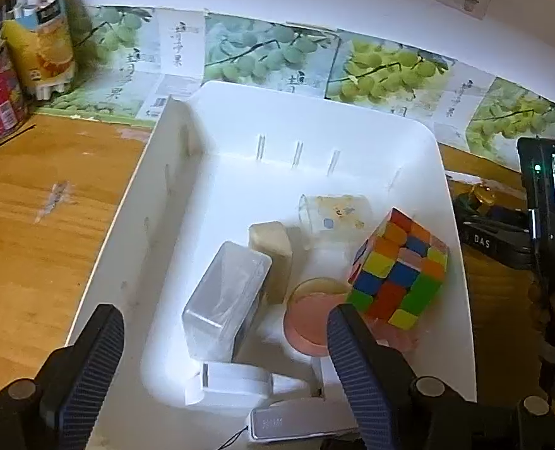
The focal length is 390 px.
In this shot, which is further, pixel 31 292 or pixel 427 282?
pixel 31 292

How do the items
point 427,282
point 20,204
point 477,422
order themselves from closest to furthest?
point 477,422 → point 427,282 → point 20,204

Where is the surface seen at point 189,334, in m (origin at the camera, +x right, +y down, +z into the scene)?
(-0.052, 0.067, 0.226)

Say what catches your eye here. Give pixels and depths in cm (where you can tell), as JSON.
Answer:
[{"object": "colour cube", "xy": [399, 277], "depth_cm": 25.3}, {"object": "pink lid", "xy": [308, 317], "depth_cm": 26.6}, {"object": "white plastic bin", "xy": [185, 142], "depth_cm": 37.4}, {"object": "clear box", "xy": [223, 301]}, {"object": "beige block", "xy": [274, 248]}, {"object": "silver stick", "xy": [295, 423], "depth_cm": 20.9}]

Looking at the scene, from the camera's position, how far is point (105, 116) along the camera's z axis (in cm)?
41.0

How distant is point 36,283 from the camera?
0.282m

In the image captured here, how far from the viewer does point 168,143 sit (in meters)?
0.328

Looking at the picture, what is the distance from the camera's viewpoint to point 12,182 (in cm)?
33.6

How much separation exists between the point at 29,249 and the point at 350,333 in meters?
0.312

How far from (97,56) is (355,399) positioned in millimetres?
522

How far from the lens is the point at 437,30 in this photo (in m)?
0.389

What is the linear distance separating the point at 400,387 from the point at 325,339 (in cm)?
18.0

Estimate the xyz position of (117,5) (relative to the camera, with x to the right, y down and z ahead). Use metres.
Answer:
(-0.188, -0.270, 0.389)

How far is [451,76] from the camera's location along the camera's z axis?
17.12 inches

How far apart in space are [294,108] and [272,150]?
0.188 ft

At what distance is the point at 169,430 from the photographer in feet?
0.789

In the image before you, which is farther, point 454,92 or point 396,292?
point 454,92

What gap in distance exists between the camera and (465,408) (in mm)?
71
